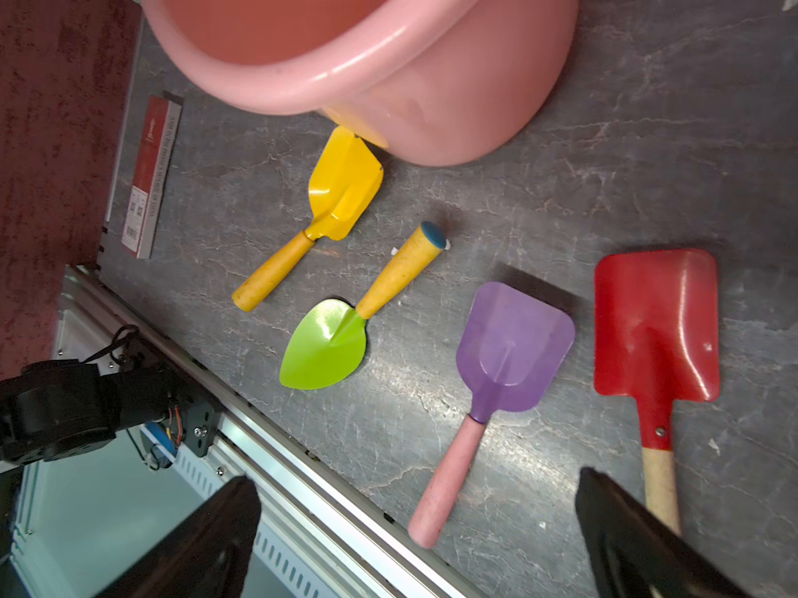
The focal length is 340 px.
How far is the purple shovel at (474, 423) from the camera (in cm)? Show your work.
Physical size ≈ 19.7 cm
Endpoints: (419, 544), (533, 298)
Size in pixels = √((533 − 419)² + (544 − 298)²) = 271 px
Depth = focal length × physical size ÷ size in pixels = 340 × 19.7 ÷ 271 = 24.7 cm
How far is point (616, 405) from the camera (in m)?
0.242
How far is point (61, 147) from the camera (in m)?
0.508
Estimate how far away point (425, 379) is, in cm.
30.1
